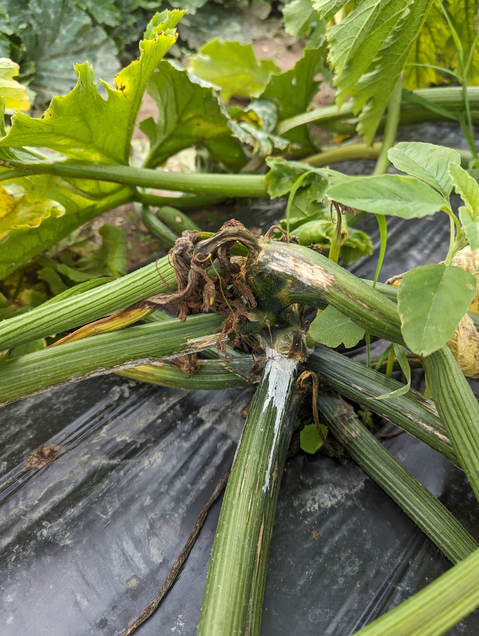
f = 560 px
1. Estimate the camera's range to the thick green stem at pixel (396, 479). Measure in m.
0.260 m
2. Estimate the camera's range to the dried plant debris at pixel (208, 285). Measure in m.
0.234 m
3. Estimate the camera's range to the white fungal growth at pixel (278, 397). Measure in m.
0.263 m
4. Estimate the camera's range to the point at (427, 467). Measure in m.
0.282 m
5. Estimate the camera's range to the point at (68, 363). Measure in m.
0.245 m
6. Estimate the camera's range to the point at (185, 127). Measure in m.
0.373 m
